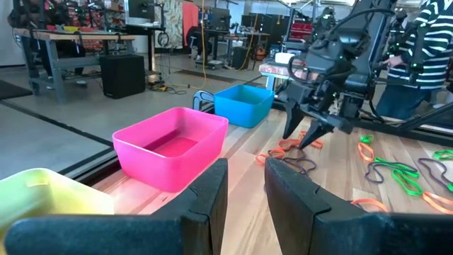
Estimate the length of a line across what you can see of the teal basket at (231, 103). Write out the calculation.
Actual size ≈ 16.1 cm
Opposite edges: (213, 99), (268, 111)
Apparent size = sqrt((268 - 213)^2 + (111 - 99)^2) = 56 px
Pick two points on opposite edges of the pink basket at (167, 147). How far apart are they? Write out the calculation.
Actual size ≈ 18.9 cm
Opposite edges: (124, 171), (226, 128)
Apparent size = sqrt((226 - 124)^2 + (171 - 128)^2) = 111 px
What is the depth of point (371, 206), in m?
0.352
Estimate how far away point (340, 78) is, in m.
0.434
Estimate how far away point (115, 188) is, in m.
0.335
